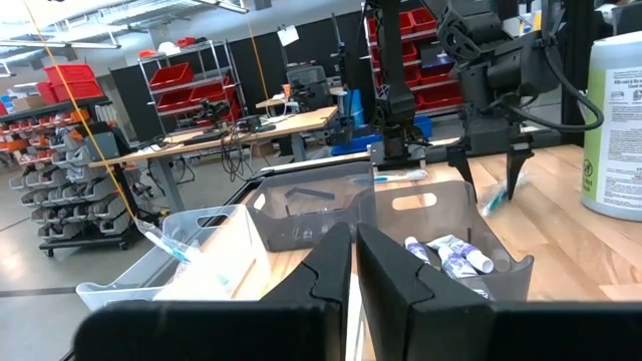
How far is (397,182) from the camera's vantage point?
0.670m

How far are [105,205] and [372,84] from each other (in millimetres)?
3232

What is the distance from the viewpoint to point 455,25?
464 mm

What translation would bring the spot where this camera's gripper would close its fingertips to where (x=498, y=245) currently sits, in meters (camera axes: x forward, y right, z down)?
(0.213, 0.164, 0.043)

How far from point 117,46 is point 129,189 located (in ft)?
10.675

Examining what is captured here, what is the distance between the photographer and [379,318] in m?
0.078

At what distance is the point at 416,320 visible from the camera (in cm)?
5.5

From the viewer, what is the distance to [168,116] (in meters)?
4.871

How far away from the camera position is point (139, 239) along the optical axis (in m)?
2.837

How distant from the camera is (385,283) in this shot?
2.79 inches

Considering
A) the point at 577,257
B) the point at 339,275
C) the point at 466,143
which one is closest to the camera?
the point at 339,275

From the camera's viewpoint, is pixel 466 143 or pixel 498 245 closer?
pixel 498 245

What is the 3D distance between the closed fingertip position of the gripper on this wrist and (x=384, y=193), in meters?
0.334

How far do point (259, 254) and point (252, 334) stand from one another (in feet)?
1.595

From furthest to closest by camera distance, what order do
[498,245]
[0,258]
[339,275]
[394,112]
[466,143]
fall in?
[0,258] > [394,112] > [466,143] > [498,245] > [339,275]

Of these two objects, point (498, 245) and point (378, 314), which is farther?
point (498, 245)

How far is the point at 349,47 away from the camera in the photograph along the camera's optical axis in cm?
419.5

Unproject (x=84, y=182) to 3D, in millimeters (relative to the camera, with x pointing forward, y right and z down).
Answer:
(2518, -1873, -12)

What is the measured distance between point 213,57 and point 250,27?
691 mm

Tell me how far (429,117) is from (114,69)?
15.349ft

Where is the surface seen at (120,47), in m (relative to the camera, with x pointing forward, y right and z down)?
(4.867, -3.074, -2.059)

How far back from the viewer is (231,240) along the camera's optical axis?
0.447 metres

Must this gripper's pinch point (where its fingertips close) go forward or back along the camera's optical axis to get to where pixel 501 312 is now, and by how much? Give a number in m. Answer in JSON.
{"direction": "back", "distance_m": 0.075}

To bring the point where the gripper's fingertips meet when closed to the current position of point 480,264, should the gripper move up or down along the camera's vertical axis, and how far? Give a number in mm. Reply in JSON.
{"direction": "down", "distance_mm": 65}

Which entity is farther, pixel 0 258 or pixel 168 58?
pixel 168 58

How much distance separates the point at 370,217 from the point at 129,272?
1.053 ft

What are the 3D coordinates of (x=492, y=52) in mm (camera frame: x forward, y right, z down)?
(437, 228, -178)
